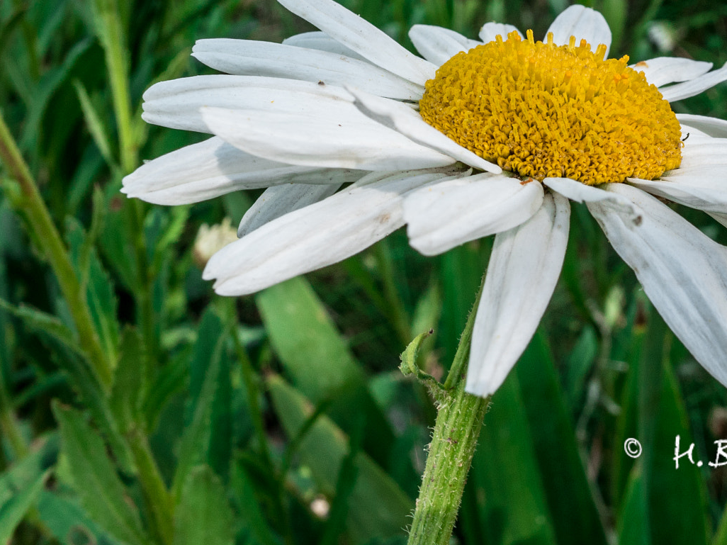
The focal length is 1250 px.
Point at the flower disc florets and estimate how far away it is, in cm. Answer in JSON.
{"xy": [553, 113], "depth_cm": 12.6}
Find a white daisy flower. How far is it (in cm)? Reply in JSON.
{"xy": [500, 169], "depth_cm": 12.1}
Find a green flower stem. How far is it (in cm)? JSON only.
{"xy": [4, 153], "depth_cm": 19.0}
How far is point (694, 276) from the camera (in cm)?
11.5
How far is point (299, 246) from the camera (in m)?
0.11
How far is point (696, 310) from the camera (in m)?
0.11
